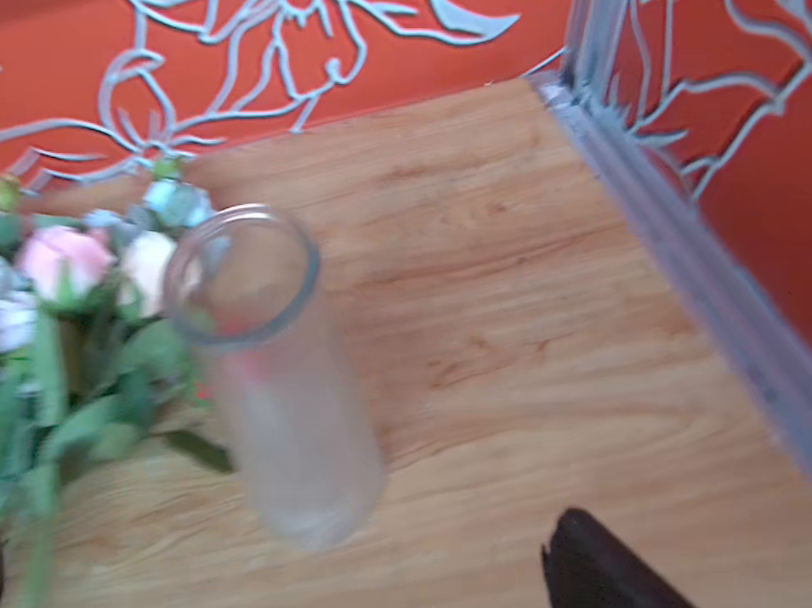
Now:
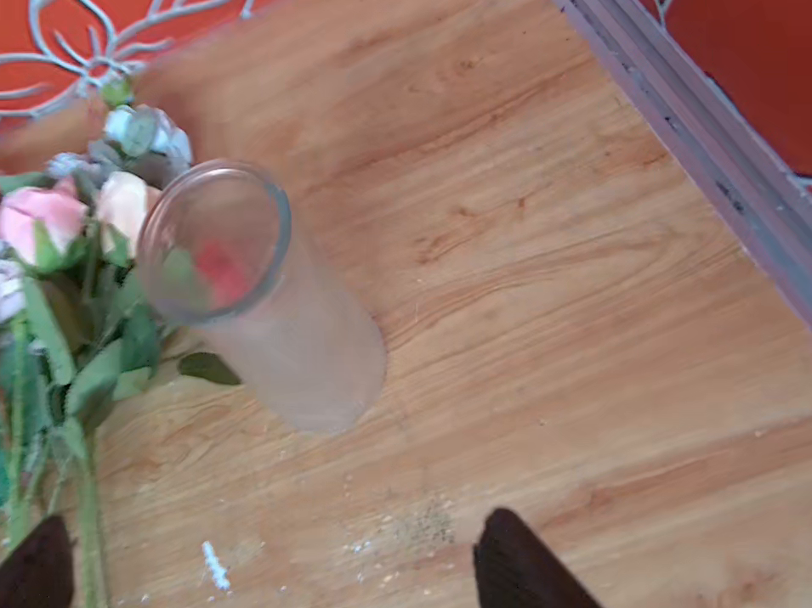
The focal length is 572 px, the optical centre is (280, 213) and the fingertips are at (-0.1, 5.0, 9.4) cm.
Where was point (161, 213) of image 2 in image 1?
[190, 247]
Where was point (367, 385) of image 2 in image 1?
[361, 500]
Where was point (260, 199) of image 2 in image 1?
[290, 248]
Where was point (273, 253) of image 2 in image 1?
[292, 299]
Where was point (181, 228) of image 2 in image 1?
[207, 263]
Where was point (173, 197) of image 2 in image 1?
[205, 234]
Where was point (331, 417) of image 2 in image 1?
[317, 526]
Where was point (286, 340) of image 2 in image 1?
[288, 416]
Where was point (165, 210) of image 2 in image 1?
[195, 243]
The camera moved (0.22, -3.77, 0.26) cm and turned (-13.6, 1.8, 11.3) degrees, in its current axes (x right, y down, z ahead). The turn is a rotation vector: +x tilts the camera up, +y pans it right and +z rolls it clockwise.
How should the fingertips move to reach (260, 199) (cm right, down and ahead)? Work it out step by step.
Match in image 1: (290, 248)
Lens distortion: small
With the camera's turn undone = (290, 248) rotated by (13.6, -1.8, -11.3) degrees = (265, 111)
Parallax in y = 111 - 199 = -88 px
Pixels from centre = 111 - 213 = -102 px
Depth = (focal length * move down - pixels from centre * move ahead) / parallax = (572 * (-3.77) - (-102) * 0.26) / (-88) = (-2156.44 - (-26.52)) / (-88) = -2129.92 / (-88) = 24.2 cm
Right of the camera = (x - centre x) * depth / focal length = (260 - 280) * 24.2 / 572 = -0.8 cm
Down from the camera = (y - centre y) * depth / focal length = (199 - 213) * 24.2 / 572 = -0.6 cm
Offset = (right, down, depth) - fingertips = (-0.8, -0.6, 24.2) - (-0.1, 5.0, 9.4) = (-0.7, -5.6, 14.8) cm
Would the fingertips close on that exact spot? no
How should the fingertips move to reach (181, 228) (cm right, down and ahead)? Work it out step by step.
Match in image 1: (207, 263)
Lens distortion: small
With the camera's turn undone = (207, 263) rotated by (13.6, -1.8, -11.3) degrees = (186, 143)
Parallax in y = 143 - 228 = -85 px
Pixels from centre = 143 - 213 = -70 px
Depth = (focal length * move down - pixels from centre * move ahead) / parallax = (572 * (-3.77) - (-70) * 0.26) / (-85) = (-2156.44 - (-18.2)) / (-85) = -2138.24 / (-85) = 25.2 cm
Right of the camera = (x - centre x) * depth / focal length = (181 - 280) * 25.2 / 572 = -4.4 cm
Down from the camera = (y - centre y) * depth / focal length = (228 - 213) * 25.2 / 572 = 0.7 cm
Offset = (right, down, depth) - fingertips = (-4.4, 0.7, 25.2) - (-0.1, 5.0, 9.4) = (-4.3, -4.3, 15.8) cm
Would the fingertips close on that exact spot? no
